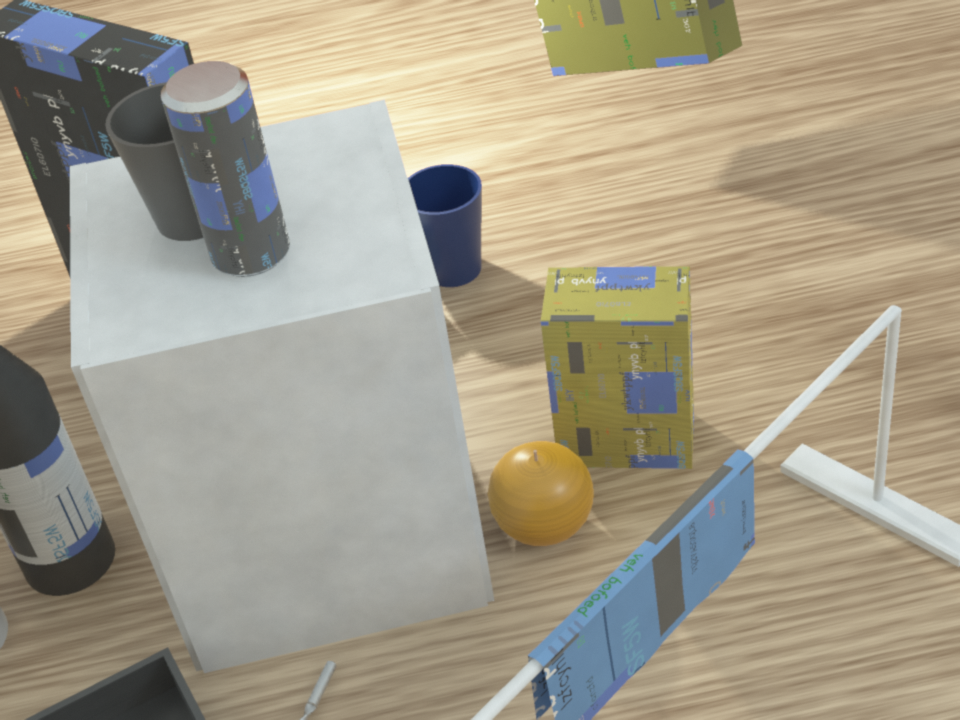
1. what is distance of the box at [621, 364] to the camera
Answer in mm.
Roughly 1172 millimetres
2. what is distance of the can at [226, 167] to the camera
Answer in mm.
Roughly 919 millimetres
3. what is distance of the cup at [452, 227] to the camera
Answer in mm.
Roughly 1388 millimetres
